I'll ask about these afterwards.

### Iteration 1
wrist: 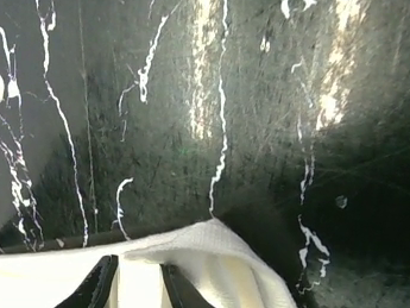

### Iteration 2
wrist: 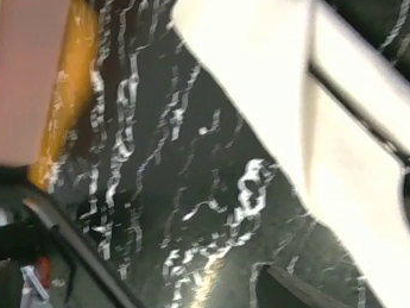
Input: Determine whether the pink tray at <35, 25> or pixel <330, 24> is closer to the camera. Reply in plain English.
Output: Pixel <330, 24>, I think.
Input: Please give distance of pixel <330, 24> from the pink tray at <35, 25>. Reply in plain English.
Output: It's about 31.2 centimetres.
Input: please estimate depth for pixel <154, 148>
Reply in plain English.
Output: The depth is 41.6 centimetres.
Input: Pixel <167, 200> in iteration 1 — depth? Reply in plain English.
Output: Estimated at 15.4 centimetres.
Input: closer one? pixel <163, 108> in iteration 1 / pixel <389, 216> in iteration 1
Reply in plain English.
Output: Pixel <389, 216> in iteration 1 is nearer the lens.
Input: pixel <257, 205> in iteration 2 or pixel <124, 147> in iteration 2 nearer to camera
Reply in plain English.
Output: Pixel <257, 205> in iteration 2.
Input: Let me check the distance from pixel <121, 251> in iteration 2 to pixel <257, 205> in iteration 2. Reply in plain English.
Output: About 19.5 centimetres, straight-line.
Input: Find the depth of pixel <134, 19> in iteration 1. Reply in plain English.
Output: It's 13.5 centimetres away.
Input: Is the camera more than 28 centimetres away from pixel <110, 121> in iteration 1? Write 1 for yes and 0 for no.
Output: 0
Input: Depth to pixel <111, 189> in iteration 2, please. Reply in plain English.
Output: 47.5 centimetres or so.
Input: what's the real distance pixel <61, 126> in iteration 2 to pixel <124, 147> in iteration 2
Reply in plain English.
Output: I get 12.8 centimetres.
